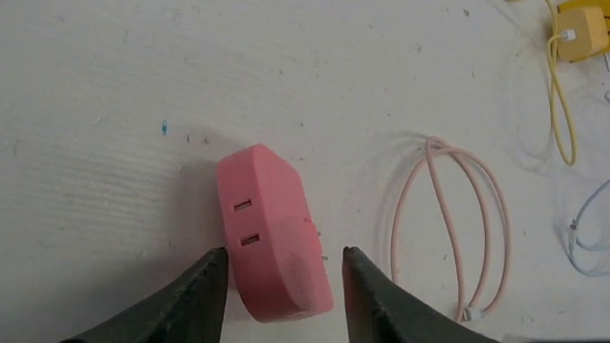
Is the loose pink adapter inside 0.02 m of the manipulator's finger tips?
yes

